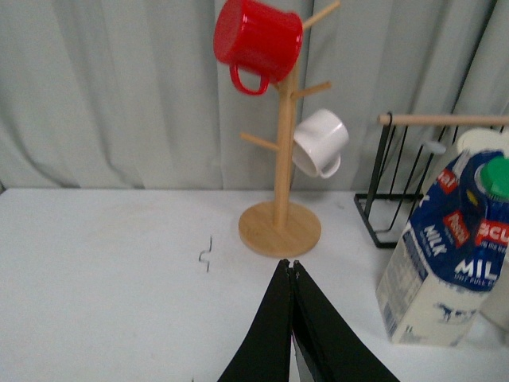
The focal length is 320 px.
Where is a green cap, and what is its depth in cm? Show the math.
Position in the image: (495, 171)
Edge pixels: (494, 157), (494, 196)
Span in pixels = 196 - 157 = 39 px
Real span ≈ 2.9 cm
Distance = focal length × real span / span in pixels = 320 × 2.9 / 39 = 23.8 cm
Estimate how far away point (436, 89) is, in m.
0.46
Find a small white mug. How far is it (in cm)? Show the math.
Position in the image: (320, 137)
Edge pixels: (307, 174), (330, 111)
Span in pixels = √((330 - 307)² + (174 - 111)²) = 67 px
Real span ≈ 8.9 cm
Distance = focal length × real span / span in pixels = 320 × 8.9 / 67 = 42.5 cm
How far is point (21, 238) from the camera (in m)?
0.47
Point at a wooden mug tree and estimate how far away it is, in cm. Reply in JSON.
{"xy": [280, 228], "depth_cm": 46.9}
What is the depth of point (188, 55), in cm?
42.1
